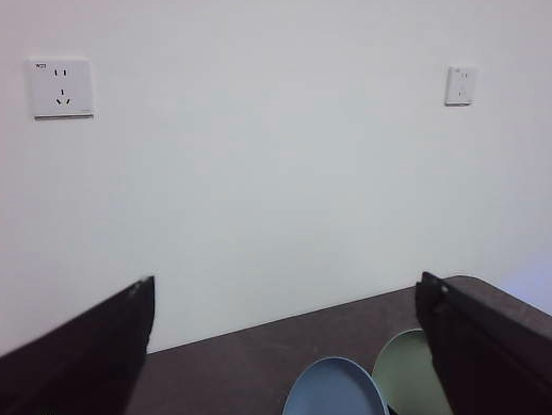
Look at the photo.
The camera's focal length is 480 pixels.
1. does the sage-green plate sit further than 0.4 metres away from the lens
Yes
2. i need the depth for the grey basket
This photo doesn't show any grey basket.
